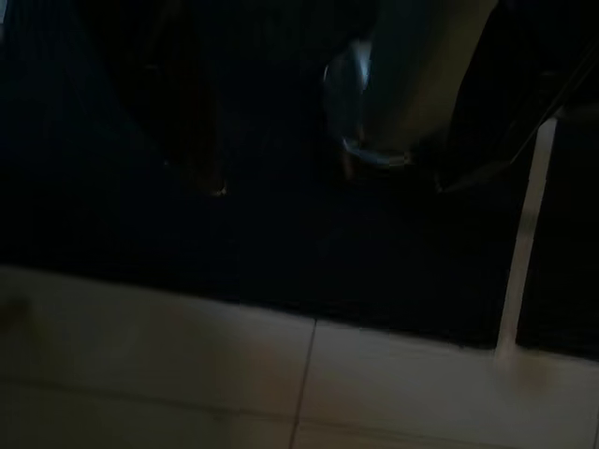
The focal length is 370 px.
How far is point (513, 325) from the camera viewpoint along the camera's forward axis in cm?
48.8

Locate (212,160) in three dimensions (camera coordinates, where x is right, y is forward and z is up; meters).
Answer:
(-0.024, 0.102, 0.019)

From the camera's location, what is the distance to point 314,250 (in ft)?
1.531

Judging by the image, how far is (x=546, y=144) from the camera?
0.489m

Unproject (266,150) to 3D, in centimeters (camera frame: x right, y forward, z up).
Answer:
(-4.1, 45.1, 9.8)

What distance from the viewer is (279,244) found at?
18.39 inches

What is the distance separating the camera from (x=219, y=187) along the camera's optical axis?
10.8 cm

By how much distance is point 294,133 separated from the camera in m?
0.450

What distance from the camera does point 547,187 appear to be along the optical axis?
1.623 feet

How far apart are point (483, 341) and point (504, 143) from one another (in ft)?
1.581

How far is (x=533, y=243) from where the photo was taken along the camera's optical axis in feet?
1.601

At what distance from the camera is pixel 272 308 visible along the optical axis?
477mm

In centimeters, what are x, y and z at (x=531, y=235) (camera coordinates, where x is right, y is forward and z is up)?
(30.7, 48.9, -0.6)
